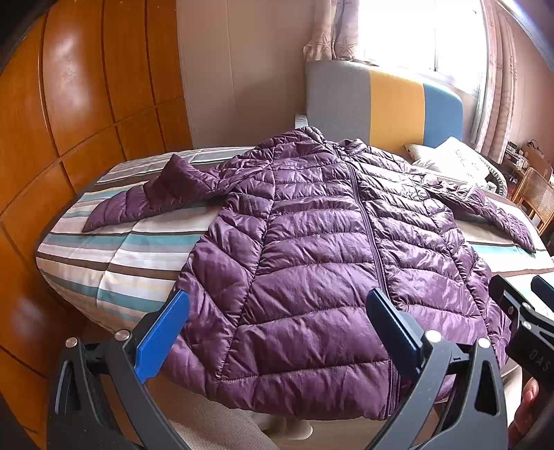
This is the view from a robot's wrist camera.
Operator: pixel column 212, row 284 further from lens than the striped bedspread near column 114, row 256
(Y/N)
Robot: N
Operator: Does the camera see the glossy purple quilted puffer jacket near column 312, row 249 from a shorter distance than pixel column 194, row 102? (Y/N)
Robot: Y
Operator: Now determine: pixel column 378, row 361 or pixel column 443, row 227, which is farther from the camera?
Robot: I'd go with pixel column 443, row 227.
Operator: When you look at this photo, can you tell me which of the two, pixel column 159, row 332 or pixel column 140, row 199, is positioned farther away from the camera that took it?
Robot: It would be pixel column 140, row 199.
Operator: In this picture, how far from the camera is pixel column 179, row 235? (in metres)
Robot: 0.273 metres from the camera.
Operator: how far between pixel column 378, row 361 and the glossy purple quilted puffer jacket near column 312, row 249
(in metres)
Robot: 0.117 metres or so.
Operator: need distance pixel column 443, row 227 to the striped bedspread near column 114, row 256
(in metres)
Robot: ~0.477 metres
